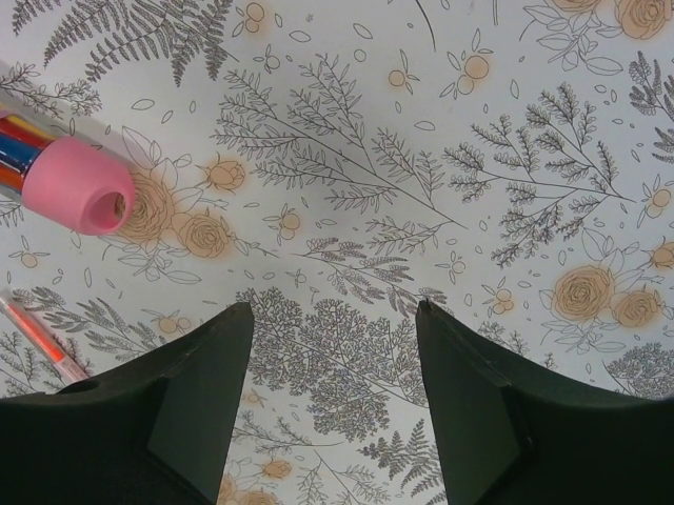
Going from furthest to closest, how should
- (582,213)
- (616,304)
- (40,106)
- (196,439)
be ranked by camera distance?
1. (616,304)
2. (582,213)
3. (40,106)
4. (196,439)

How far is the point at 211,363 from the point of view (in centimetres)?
10.0

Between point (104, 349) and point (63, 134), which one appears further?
point (104, 349)

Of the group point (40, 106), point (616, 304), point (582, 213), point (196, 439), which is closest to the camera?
point (196, 439)

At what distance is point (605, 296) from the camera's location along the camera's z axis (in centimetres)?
26.6

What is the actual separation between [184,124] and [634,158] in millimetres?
254

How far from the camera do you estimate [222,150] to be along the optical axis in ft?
0.749

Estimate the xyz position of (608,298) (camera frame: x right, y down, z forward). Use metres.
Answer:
(0.176, 0.027, 0.267)

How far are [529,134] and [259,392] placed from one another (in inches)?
9.27

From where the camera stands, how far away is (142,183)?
9.19 inches

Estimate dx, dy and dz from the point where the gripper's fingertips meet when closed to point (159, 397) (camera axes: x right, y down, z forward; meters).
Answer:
(-0.030, 0.006, -0.077)

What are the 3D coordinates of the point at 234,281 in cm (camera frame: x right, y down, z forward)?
(-6.4, 1.5, 25.6)

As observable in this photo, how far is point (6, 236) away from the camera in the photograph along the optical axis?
0.793 ft

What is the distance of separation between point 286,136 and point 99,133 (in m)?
0.102

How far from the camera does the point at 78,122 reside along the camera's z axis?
0.725ft

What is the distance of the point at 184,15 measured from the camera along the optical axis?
0.672 feet

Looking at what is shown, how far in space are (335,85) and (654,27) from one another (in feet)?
0.549

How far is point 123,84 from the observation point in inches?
8.46

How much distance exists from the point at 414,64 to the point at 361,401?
0.217 metres

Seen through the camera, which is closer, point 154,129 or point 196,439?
point 196,439

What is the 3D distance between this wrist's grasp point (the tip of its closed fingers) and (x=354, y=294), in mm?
112

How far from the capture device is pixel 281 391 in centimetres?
28.6

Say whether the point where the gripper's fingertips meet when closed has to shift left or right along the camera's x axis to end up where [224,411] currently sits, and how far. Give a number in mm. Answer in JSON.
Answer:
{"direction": "left", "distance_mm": 30}

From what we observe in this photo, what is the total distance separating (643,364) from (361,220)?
8.89 inches

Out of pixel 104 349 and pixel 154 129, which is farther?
pixel 104 349

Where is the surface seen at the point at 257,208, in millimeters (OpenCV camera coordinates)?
(-46, -28, 240)

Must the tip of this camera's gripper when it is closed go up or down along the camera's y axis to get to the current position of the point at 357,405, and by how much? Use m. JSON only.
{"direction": "down", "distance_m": 0.086}
